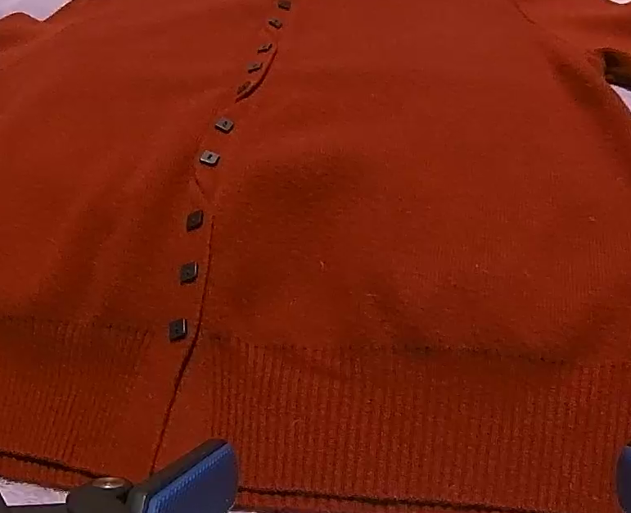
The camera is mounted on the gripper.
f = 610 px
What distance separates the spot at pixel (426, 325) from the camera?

The depth is 25 centimetres.

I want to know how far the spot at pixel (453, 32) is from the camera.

40 centimetres from the camera.

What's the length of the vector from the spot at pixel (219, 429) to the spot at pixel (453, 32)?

Close to 31 centimetres.

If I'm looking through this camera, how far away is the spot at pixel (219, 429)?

Somewhere near 24 centimetres.

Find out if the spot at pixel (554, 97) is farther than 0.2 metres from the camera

yes

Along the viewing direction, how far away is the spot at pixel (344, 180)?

I'd estimate 30 centimetres.

